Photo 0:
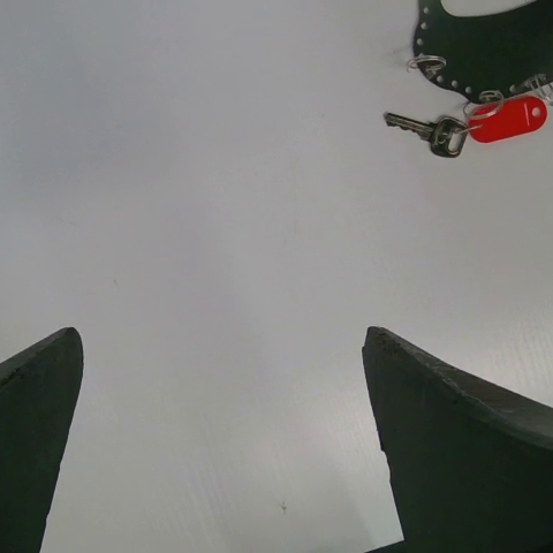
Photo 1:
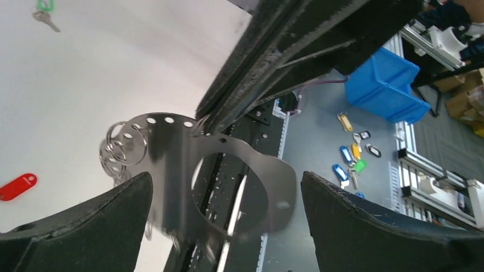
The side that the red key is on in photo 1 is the left.
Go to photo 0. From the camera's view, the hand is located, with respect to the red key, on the left.
